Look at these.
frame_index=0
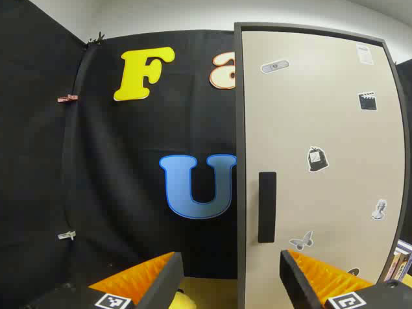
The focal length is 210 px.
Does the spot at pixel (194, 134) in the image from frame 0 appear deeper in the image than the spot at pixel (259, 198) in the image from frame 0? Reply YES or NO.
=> YES
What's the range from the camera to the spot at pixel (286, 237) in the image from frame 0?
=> 13.7 inches
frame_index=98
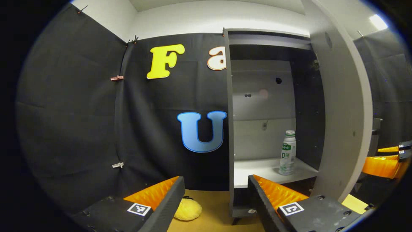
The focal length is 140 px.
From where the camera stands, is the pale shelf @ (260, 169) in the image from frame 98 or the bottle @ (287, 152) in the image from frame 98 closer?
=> the bottle
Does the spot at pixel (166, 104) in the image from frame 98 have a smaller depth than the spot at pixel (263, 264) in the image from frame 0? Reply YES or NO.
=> NO
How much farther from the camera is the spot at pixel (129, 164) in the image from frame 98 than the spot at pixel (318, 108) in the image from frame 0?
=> 20.1 inches
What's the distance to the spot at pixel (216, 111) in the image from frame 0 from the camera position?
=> 34.1 inches
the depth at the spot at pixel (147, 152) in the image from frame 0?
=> 34.0 inches
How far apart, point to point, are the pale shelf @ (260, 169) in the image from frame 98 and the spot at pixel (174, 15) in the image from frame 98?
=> 60.2 inches
